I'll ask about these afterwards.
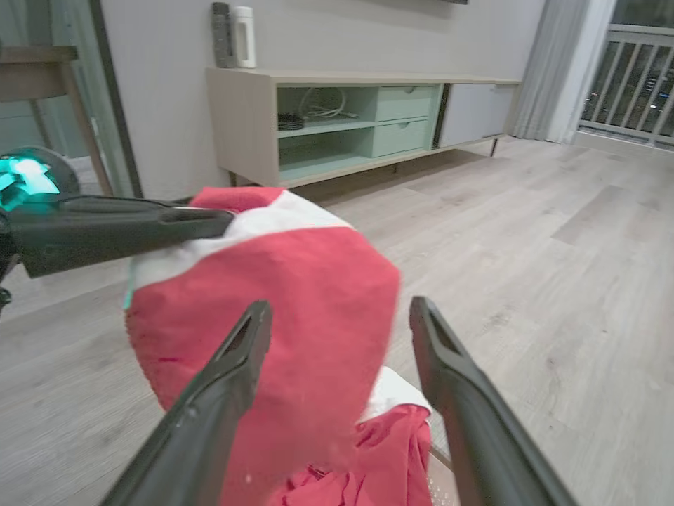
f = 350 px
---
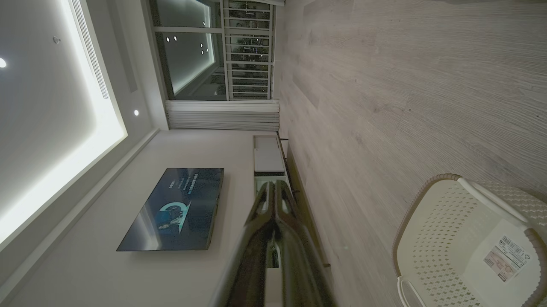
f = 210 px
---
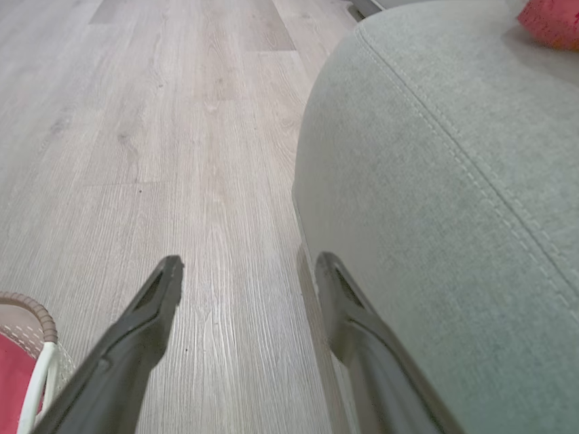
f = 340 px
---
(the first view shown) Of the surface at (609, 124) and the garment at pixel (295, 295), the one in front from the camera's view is the garment at pixel (295, 295).
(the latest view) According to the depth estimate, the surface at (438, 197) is 0.20 metres from the camera.
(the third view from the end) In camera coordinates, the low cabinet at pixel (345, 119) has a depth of 1.52 metres.
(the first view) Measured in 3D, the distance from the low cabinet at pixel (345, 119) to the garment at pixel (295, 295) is 1.47 metres.
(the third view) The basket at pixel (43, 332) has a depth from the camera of 0.29 metres.
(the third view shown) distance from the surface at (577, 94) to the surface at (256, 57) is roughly 1.02 metres
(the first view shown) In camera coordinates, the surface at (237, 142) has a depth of 1.36 metres.
